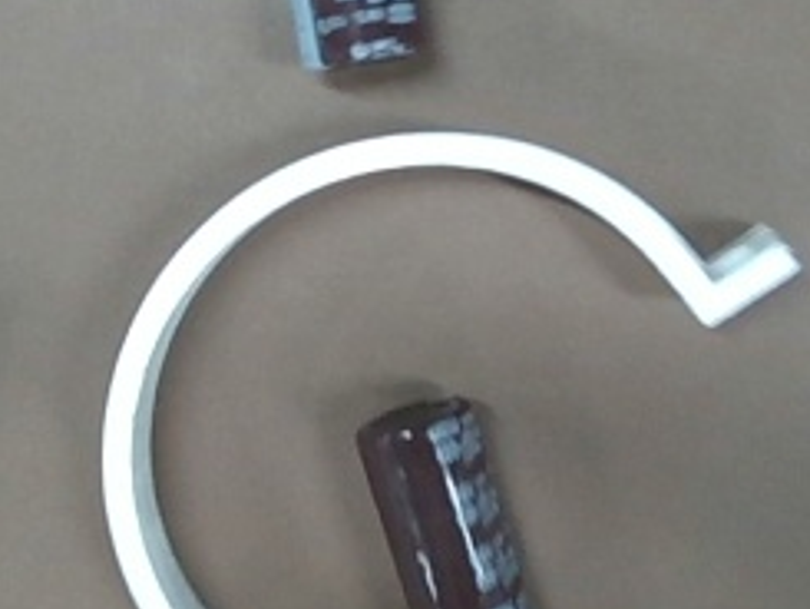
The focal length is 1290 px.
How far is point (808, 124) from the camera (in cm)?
31.2
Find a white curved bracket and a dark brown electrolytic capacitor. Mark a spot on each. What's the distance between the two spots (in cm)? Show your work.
White curved bracket: pixel (722, 286), depth ≈ 29.7 cm
Dark brown electrolytic capacitor: pixel (421, 451), depth ≈ 30.7 cm
Offset across the image ≈ 7.9 cm
Depth offset = 30.7 - 29.7 = 1.0 cm
Total distance = sqrt(offset across the image^2 + depth offset^2) = sqrt(7.9^2 + 1.0^2) = 8.0 cm
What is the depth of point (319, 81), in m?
0.316
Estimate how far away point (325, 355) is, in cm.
32.9
